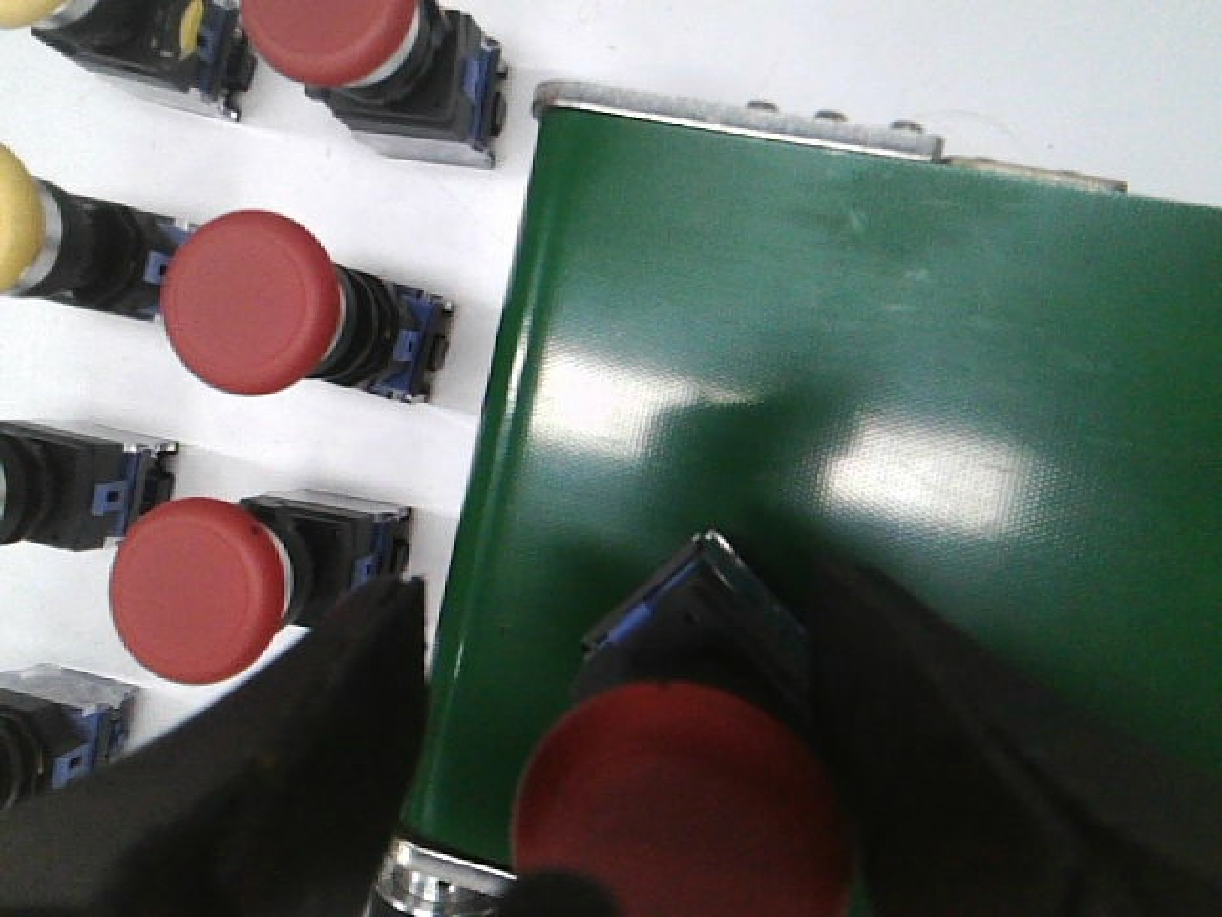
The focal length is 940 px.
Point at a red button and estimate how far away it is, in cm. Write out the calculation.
Pixel: (197, 577)
Edge pixels: (199, 499), (199, 682)
Size in pixels = 682 - 499 = 183 px
Real size: about 3.7 cm
Distance = focal length * real size / size in pixels = 940 * 3.7 / 183 = 19.0 cm
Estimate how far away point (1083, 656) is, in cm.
17.0
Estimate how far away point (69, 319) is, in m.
0.283
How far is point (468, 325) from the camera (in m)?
0.263
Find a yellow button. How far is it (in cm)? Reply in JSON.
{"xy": [23, 220], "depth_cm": 20.3}
